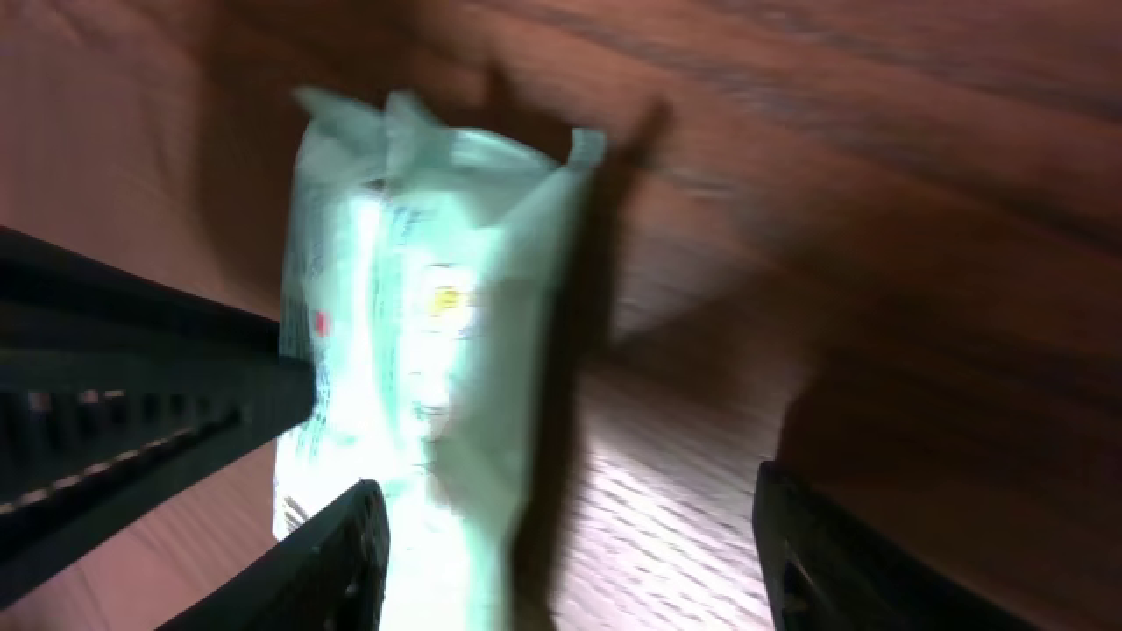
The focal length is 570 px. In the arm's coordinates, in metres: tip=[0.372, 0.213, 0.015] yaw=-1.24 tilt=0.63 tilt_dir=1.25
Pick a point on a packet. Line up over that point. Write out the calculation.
Packet: pixel (421, 316)
Where the gripper would land: (618, 476)
Error right in the picture ≈ -0.028 m
Error up in the picture ≈ 0.034 m
Picture right, in the arm's axes = (cos(yaw), sin(yaw)) = (cos(-1.24), sin(-1.24)) = (0.325, -0.946)
Picture up, in the arm's axes = (-sin(yaw), cos(yaw)) = (0.946, 0.325)
Move = error right * picture right + error up * picture up = -0.028 * (0.325, -0.946) + 0.034 * (0.946, 0.325) = (0.023, 0.038) m
New position = tip + move = (0.372, 0.213) + (0.023, 0.038) = (0.395, 0.251) m
Length of the move = sqrt(0.023^2 + 0.038^2) = 0.044 m
Lined up before moving (within 0.02 m)? 0.044 >= 0.02, so no
